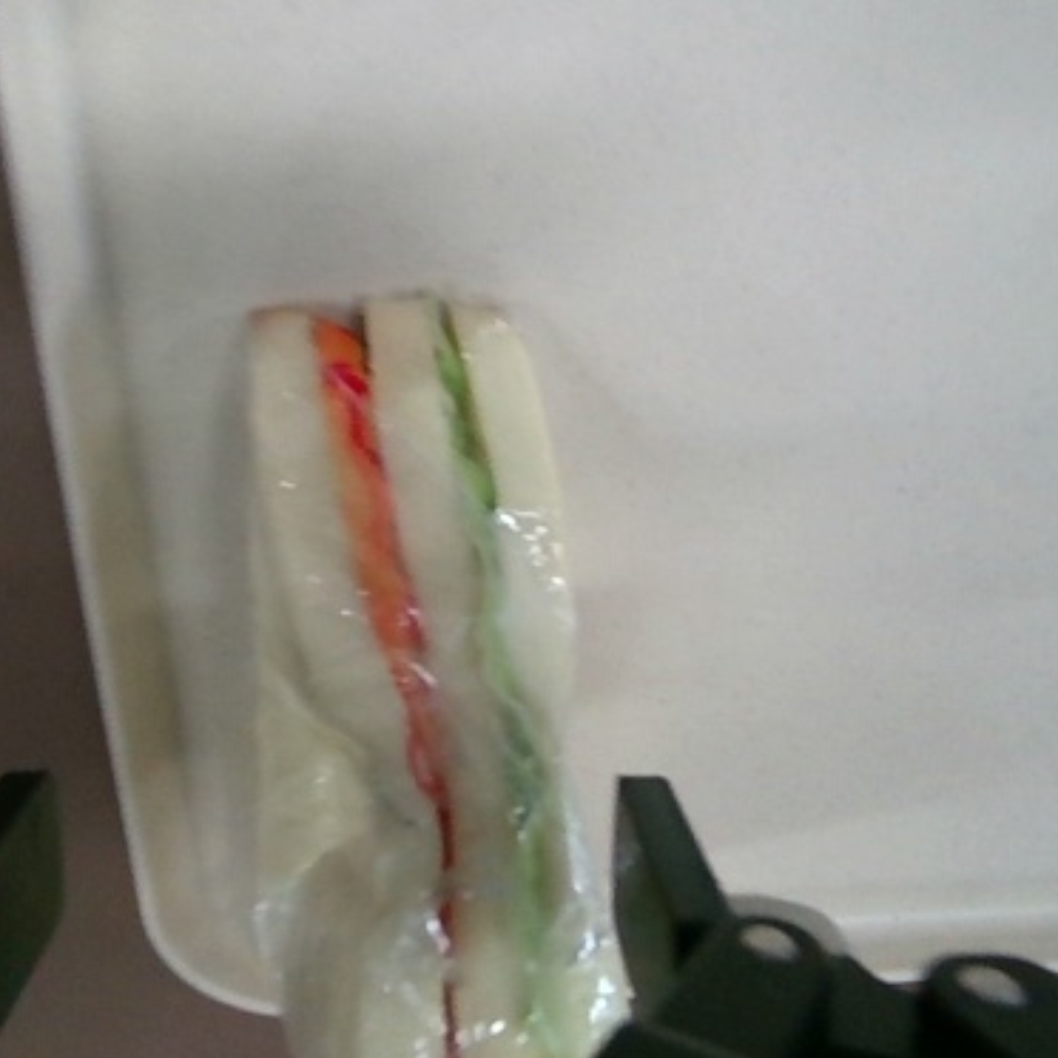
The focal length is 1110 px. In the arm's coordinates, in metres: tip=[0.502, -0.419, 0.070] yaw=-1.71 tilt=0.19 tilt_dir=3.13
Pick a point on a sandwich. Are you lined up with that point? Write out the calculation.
Sandwich: at (419, 610)
Going straight down, the gripper lands at: (347, 744)
Gap right in the image ~ 0.012 m
Gap up in the image ~ 0.019 m
Image right, in the arm's axes = (cos(yaw), sin(yaw)) = (cos(-1.71), sin(-1.71)) = (-0.139, -0.990)
Image up, in the arm's axes = (-sin(yaw), cos(yaw)) = (0.990, -0.139)
Move = gap right * image right + gap up * image up = 0.012 * (-0.139, -0.990) + 0.019 * (0.990, -0.139) = (0.017, -0.015) m
Target = tip + move = (0.502, -0.419) + (0.017, -0.015) = (0.519, -0.434) m
Distance to move = sqrt(0.017**2 + (-0.015)**2) = 0.023 m
Lined up (within 0.02 m)? 0.023 >= 0.02, so no
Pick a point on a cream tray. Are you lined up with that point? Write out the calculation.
Cream tray: at (874, 322)
Going straight down, the gripper lands at: (347, 744)
Gap right in the image ~ 0.100 m
Gap up in the image ~ 0.055 m
Image right, in the arm's axes = (cos(yaw), sin(yaw)) = (cos(-1.71), sin(-1.71)) = (-0.139, -0.990)
Image up, in the arm's axes = (-sin(yaw), cos(yaw)) = (0.990, -0.139)
Move = gap right * image right + gap up * image up = 0.100 * (-0.139, -0.990) + 0.055 * (0.990, -0.139) = (0.041, -0.107) m
Target = tip + move = (0.502, -0.419) + (0.041, -0.107) = (0.543, -0.526) m
Distance to move = sqrt(0.041**2 + (-0.107)**2) = 0.115 m
Lined up (within 0.02 m)? 0.115 >= 0.02, so no
